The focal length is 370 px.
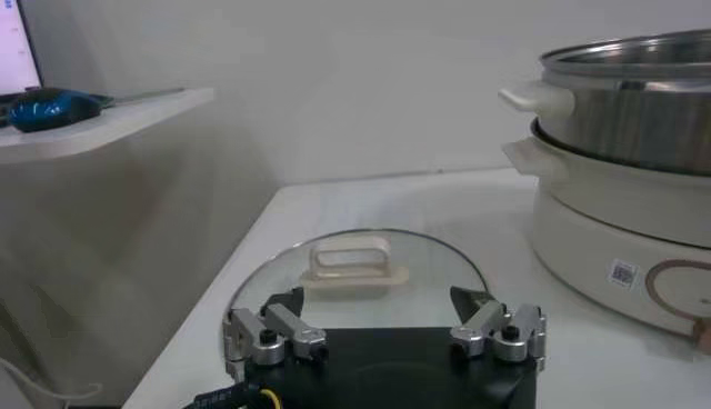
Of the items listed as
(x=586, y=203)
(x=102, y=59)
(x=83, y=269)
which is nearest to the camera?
(x=586, y=203)

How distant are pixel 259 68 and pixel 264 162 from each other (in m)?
0.176

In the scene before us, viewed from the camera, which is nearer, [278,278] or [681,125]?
[681,125]

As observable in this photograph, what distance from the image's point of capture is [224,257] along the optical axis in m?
0.816

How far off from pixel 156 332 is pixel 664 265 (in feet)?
3.406

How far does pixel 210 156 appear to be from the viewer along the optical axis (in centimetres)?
72.3

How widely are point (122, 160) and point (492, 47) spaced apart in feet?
2.423

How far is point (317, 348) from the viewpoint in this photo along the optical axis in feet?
0.499

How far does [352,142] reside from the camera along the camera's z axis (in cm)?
69.3

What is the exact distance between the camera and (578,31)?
0.587 m

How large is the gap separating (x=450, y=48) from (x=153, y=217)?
688 mm

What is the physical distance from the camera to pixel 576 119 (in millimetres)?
296

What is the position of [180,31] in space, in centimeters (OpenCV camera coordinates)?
(-31.3, -30.9, 63.5)

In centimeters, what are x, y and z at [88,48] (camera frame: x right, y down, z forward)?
(-49.3, -29.0, 65.8)

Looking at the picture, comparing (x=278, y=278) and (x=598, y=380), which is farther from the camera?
(x=278, y=278)

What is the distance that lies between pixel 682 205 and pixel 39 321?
51.14 inches

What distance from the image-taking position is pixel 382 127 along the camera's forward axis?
26.65 inches

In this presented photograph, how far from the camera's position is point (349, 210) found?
0.595 metres

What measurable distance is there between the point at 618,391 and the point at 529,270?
0.153 metres

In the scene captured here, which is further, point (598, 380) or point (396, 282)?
point (396, 282)

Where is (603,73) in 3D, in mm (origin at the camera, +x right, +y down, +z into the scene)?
(181, -99, 267)

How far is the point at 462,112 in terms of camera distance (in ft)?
2.150

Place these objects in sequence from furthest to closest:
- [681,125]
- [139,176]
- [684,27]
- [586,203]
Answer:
[139,176]
[684,27]
[586,203]
[681,125]
